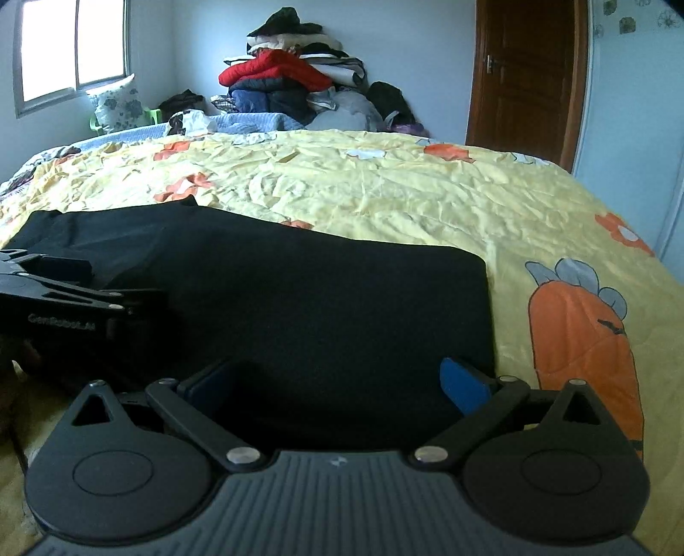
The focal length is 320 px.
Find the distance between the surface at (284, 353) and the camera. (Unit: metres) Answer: Around 0.162 m
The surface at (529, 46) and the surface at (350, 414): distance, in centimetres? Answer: Around 264.7 cm
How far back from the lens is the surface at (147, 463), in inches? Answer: Around 1.9 in
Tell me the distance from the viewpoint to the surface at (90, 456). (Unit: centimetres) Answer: Around 4.4 cm
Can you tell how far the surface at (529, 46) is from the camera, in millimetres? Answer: Around 1493 mm
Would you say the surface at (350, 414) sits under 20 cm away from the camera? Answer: Yes
